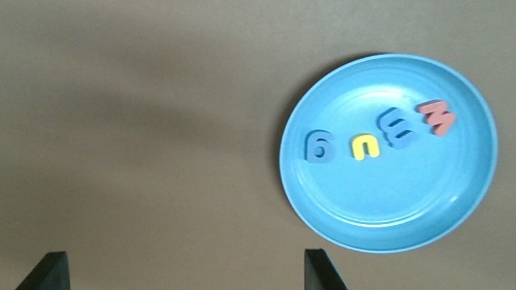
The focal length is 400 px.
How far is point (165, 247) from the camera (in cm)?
43.4
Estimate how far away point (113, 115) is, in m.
0.41
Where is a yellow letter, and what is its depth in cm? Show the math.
Position in the image: (361, 141)
Endpoints: (352, 148), (378, 143)
Apparent size = √((378 − 352)² + (148 − 143)²) = 26 px
Physical size ≈ 2.4 cm
Distance = focal length × physical size ÷ apparent size = 400 × 2.4 ÷ 26 = 36.9 cm
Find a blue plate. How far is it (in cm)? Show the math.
Position in the image: (389, 145)
Endpoints: (280, 153), (496, 153)
Apparent size = 496 − 280 = 216 px
Physical size ≈ 19.4 cm
Distance = focal length × physical size ÷ apparent size = 400 × 19.4 ÷ 216 = 35.9 cm
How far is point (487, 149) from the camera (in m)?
0.36
